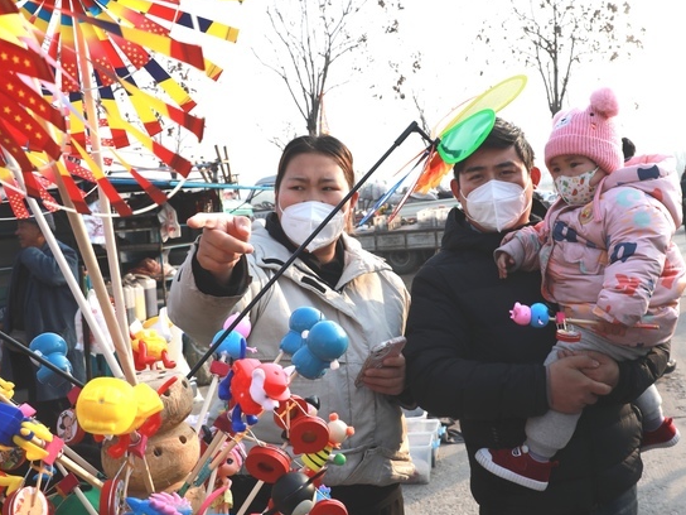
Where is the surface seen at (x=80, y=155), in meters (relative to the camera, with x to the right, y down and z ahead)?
(-0.36, -0.14, 0.85)

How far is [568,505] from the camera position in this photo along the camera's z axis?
160cm

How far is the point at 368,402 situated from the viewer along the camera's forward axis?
1698mm

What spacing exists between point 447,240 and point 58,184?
1.24 metres

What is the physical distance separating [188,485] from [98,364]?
432cm

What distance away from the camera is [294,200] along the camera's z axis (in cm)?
175

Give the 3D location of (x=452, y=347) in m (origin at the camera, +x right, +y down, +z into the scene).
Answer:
(0.28, 0.23, 1.64)

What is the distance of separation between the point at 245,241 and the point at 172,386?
13.3 inches

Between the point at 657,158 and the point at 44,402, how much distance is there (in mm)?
3771

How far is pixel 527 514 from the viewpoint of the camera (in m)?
1.62

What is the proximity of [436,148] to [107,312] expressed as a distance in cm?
76

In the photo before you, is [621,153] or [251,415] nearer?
[251,415]

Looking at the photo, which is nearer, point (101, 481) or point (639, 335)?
point (101, 481)

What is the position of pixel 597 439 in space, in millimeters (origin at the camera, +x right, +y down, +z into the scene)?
(643, 461, 1639)

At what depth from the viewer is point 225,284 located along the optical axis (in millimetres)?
1348

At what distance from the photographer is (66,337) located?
4526mm

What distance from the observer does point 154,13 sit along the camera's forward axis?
867 millimetres

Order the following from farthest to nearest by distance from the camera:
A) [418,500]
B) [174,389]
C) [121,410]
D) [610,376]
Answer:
[418,500]
[610,376]
[174,389]
[121,410]

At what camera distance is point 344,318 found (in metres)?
1.72

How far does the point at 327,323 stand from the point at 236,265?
328 millimetres

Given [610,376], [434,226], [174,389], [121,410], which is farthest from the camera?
[434,226]

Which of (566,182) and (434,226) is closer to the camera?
(566,182)

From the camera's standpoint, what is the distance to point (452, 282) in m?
1.72
